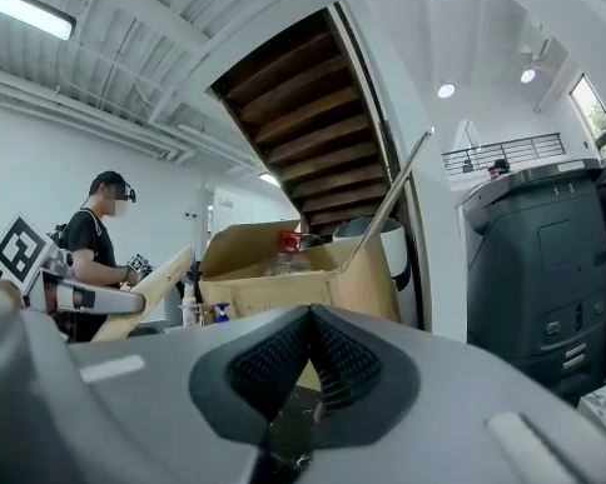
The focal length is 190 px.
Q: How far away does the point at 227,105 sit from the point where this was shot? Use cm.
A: 149.4 centimetres, roughly.
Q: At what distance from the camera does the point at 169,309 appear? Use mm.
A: Maybe 1165 millimetres.
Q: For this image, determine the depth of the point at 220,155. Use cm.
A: 237.2 centimetres.
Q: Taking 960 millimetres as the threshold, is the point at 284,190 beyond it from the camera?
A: Yes
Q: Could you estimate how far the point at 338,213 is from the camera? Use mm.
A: Roughly 2428 millimetres.
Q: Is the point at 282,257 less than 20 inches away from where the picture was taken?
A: No
